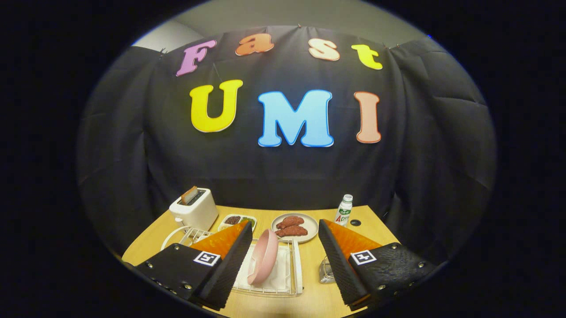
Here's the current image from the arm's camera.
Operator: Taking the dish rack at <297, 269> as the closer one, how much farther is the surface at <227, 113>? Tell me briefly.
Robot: Around 35.6cm deeper.
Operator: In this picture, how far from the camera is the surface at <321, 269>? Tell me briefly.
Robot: The surface at <321, 269> sits about 30.6cm away.
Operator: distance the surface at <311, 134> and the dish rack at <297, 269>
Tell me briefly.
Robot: My estimate is 57.1cm.
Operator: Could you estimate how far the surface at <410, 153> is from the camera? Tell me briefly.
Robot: Around 60.9cm.
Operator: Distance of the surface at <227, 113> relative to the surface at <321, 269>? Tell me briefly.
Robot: About 78.8cm.
